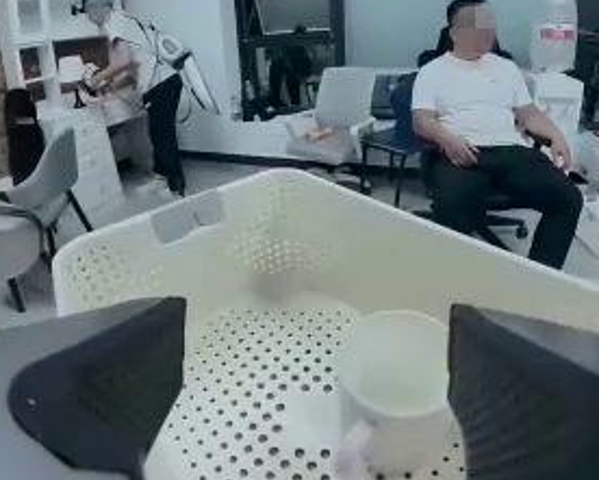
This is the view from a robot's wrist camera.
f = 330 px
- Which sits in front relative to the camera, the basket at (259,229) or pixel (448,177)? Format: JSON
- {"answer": "basket at (259,229)"}
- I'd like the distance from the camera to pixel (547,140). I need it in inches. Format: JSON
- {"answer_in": 45.8}
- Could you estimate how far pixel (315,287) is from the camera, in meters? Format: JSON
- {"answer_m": 0.395}
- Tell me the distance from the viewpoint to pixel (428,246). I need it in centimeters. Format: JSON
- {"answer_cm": 25.5}
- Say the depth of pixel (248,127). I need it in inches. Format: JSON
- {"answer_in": 104.5}
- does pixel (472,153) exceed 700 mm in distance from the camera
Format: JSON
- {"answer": true}
